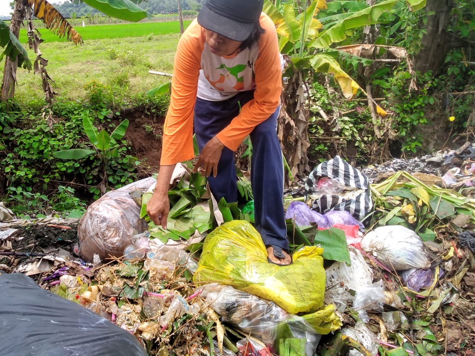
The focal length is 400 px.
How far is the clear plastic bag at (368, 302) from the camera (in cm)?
202.0
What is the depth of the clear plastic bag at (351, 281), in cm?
207.2
